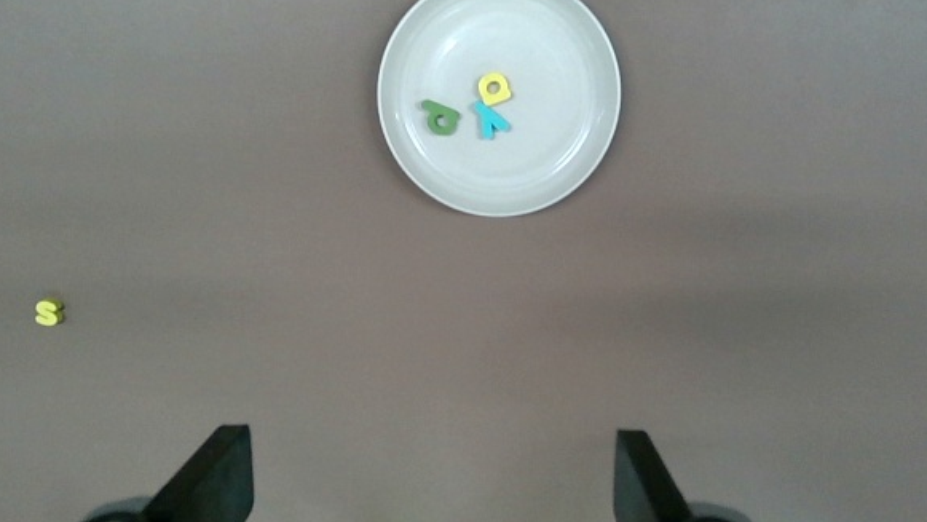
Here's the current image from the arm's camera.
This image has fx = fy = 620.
How far in front of the tool tip does the beige plate at (x=559, y=37) sit along the tool axis, ignoring sideways offset in meters? Roughly is fine. Return JSON.
=> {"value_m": 0.36}
What lateral and vertical jog brings the TCP onto the line toward the beige plate at (x=559, y=37) in meters? Roughly is fine. Return JSON. Use signs: + is right and down.
=> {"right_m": 0.08, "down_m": -0.17}
Please tell me if, in the camera image, the end effector must shift up or down to be aimed at the yellow rounded letter at (x=493, y=90). Return JSON.
=> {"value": "up"}
fingertips—the dark green letter at (x=437, y=117) distance in meters? Roughly is fine. Return JSON.
=> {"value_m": 0.39}
Along the gripper's axis, how far is the yellow rounded letter at (x=493, y=90) ahead of the jaws in meters? Roughly is fine. Return JSON.
=> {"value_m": 0.38}
